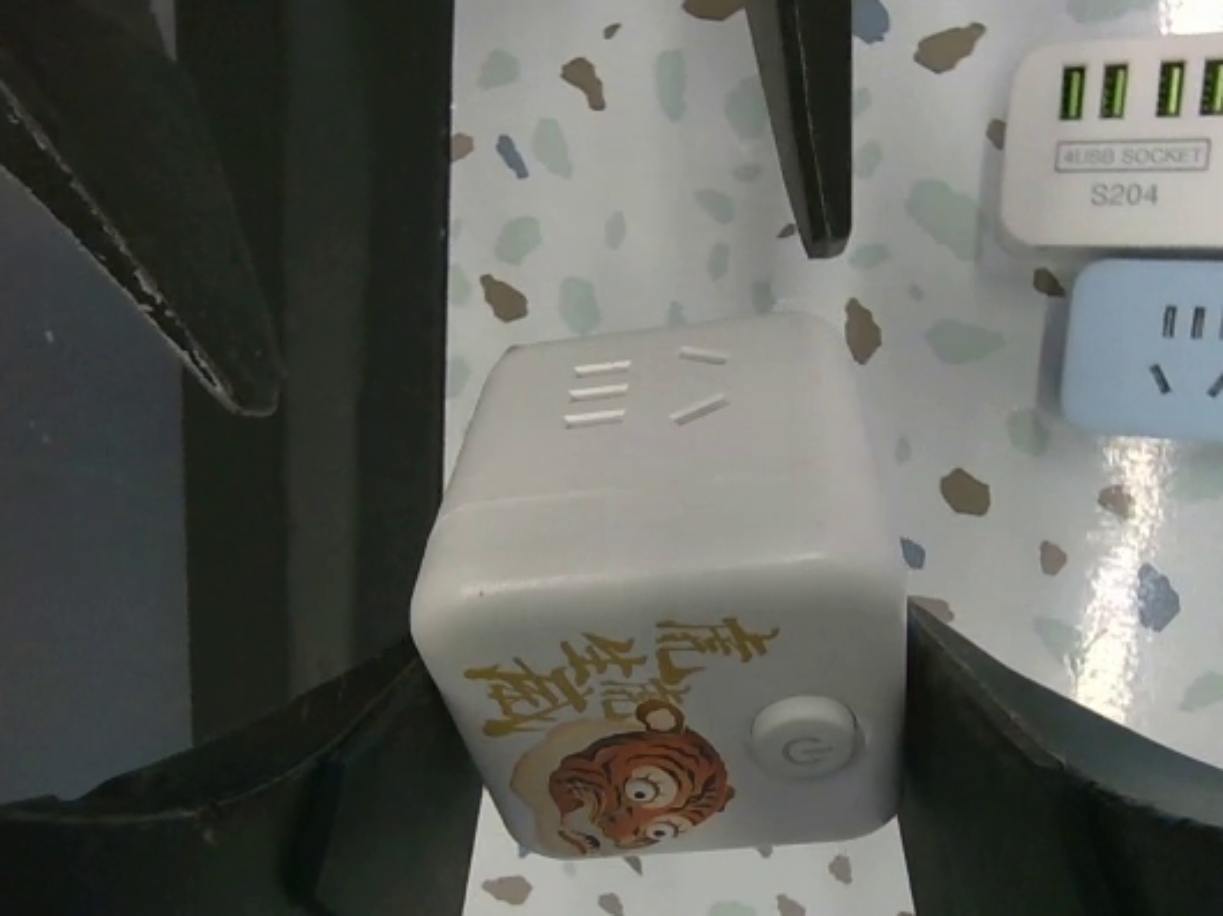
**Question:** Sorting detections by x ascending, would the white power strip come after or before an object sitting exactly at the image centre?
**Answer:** After

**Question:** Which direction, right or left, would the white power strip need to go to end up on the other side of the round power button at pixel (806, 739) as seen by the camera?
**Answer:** Left

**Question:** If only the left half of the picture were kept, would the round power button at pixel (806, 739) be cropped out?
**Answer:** Yes

